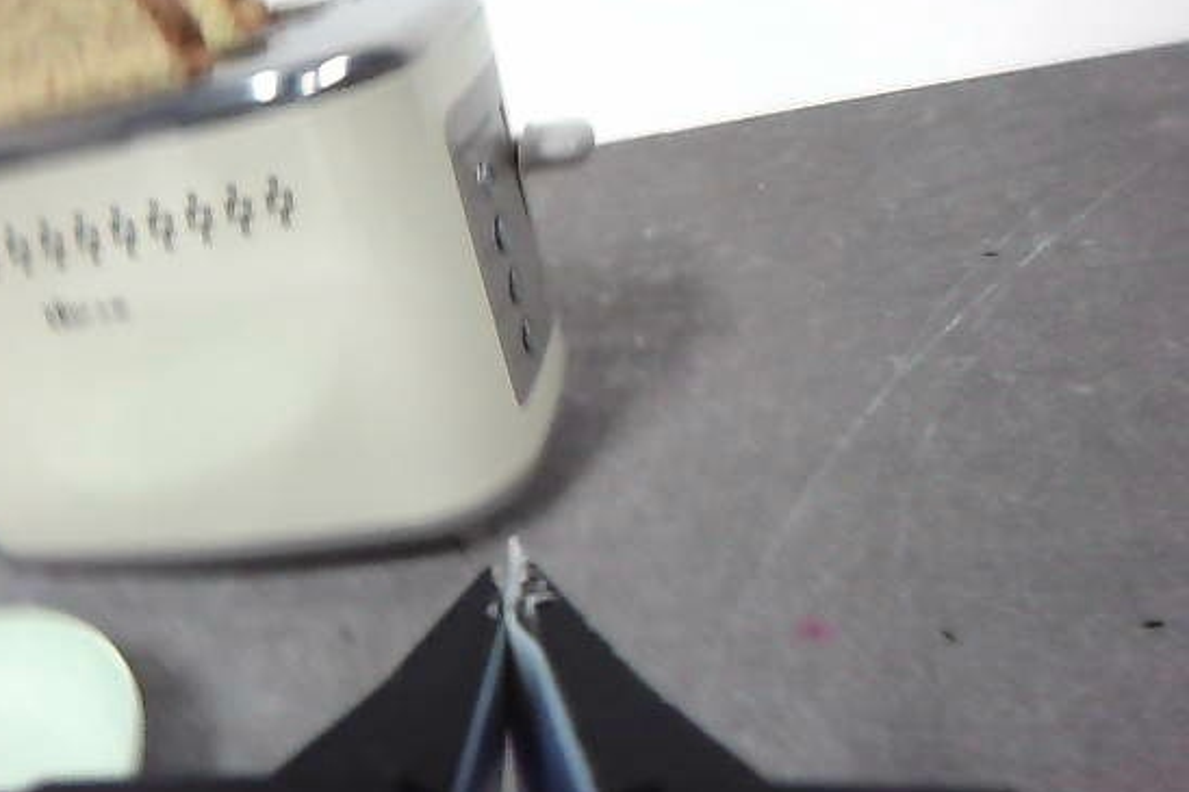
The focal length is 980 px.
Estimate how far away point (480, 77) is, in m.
0.349
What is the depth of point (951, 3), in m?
0.674
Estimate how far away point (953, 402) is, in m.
0.377
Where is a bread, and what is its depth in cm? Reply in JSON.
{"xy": [44, 35], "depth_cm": 31.6}
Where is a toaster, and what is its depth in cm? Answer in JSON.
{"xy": [231, 313], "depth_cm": 31.9}
